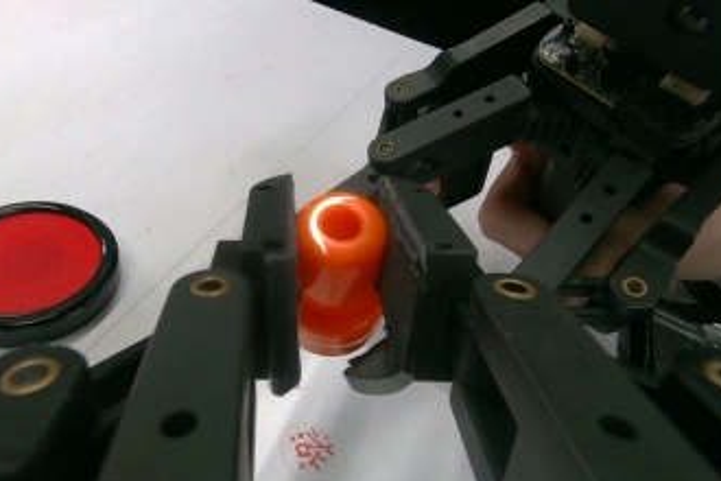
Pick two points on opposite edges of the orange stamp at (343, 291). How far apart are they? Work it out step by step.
Actual size ~ 3.5 cm
Edges: (343, 193), (343, 353)
Apparent size = 353 - 193 = 160 px
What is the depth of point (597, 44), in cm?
13.6
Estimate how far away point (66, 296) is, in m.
0.18
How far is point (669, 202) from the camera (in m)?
0.12
